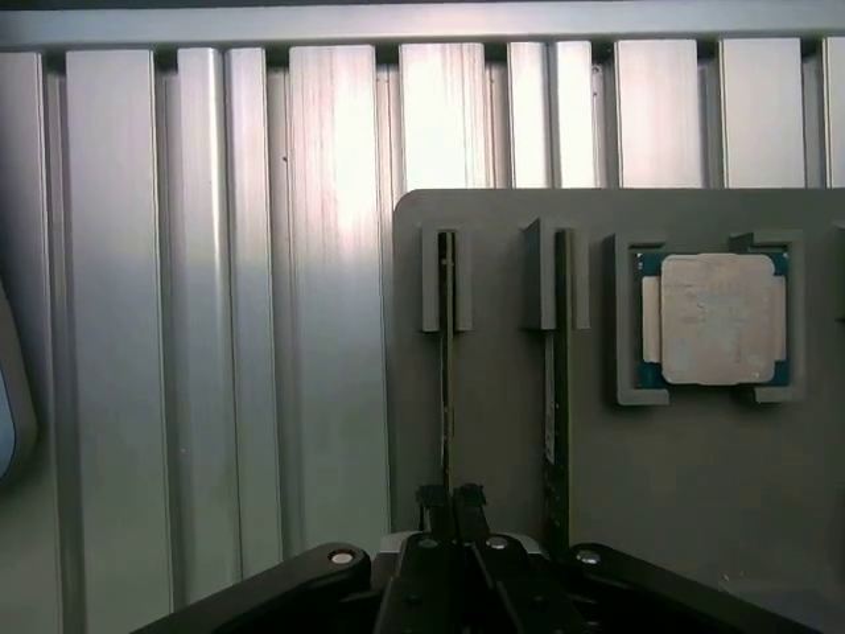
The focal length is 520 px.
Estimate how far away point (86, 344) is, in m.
0.18
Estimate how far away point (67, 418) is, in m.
0.18
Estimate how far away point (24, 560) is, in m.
0.18
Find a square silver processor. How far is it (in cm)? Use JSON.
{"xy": [722, 300], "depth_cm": 16.7}
